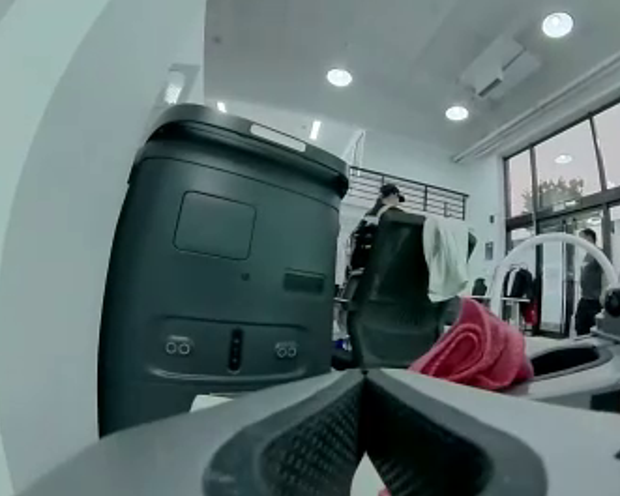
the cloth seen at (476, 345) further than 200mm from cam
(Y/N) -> N
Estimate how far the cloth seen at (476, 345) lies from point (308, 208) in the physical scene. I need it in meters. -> 0.626m
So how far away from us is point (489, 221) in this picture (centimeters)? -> 686.2cm
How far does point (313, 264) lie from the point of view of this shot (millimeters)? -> 718mm
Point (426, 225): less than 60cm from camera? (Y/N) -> N
